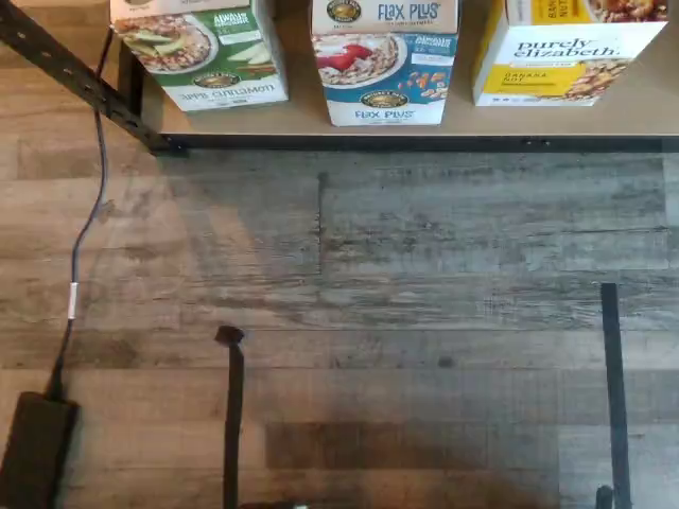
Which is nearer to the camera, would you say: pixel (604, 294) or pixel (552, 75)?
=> Pixel (552, 75).
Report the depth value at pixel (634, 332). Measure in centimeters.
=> About 77.2 cm.
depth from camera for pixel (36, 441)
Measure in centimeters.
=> About 79.9 cm.
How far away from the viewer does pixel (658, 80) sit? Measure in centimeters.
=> About 73.0 cm.
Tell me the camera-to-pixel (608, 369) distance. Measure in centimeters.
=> About 77.0 cm.
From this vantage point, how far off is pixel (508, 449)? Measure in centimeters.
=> About 76.8 cm.
